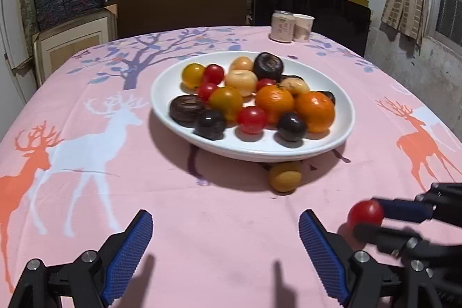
(1) If the camera fired its flash, would the small yellow-brown fruit at (285, 176) catch more of that light than the paper cup?
Solution: yes
(2) Is the claim 'the tan round fruit at (242, 80) is nearer the camera than the paper cup' false?
Solution: no
(3) If you slide a card upward over the picture from the bottom, which of the red tomato at (252, 118) or the paper cup disappears sooner?
Solution: the red tomato
